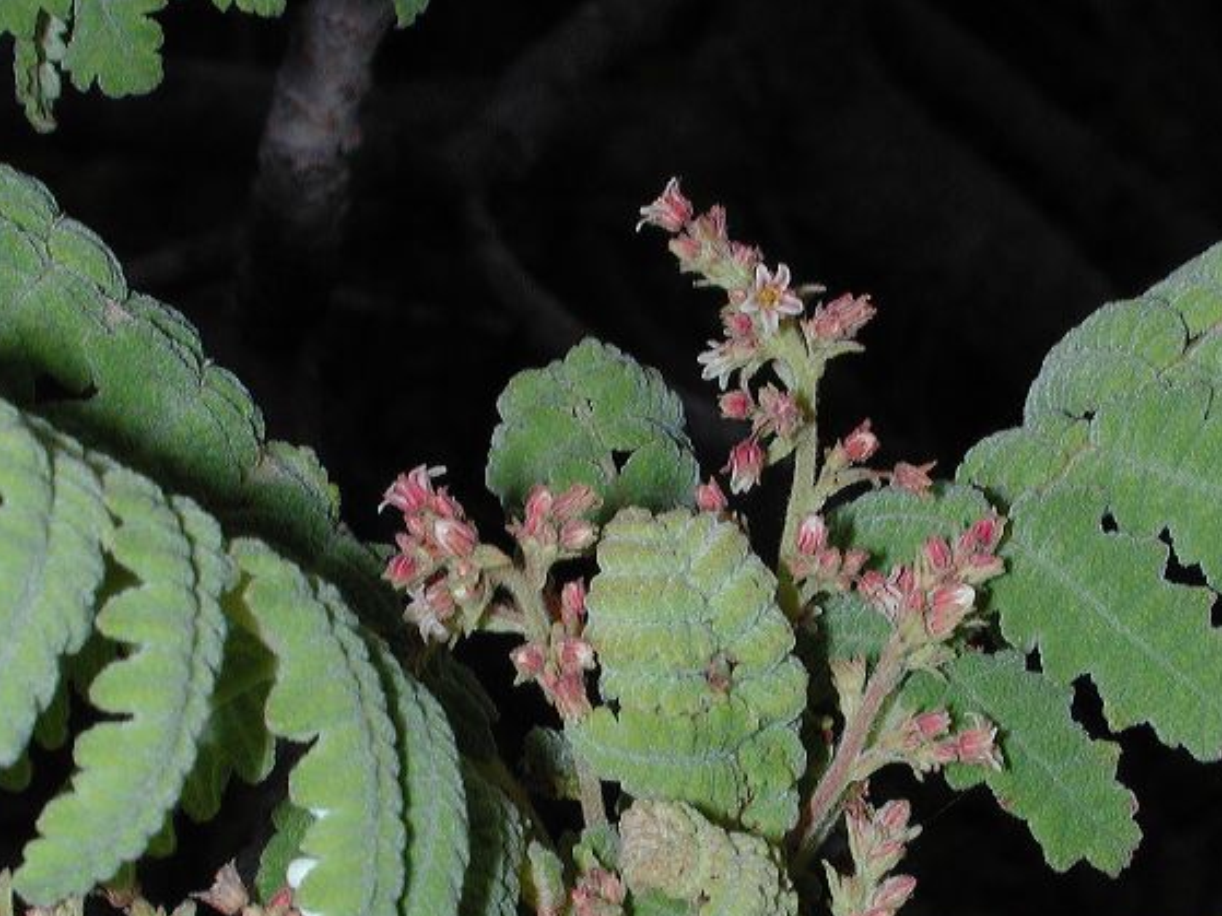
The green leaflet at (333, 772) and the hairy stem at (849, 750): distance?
7.8 centimeters

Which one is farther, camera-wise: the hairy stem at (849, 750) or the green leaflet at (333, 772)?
The hairy stem

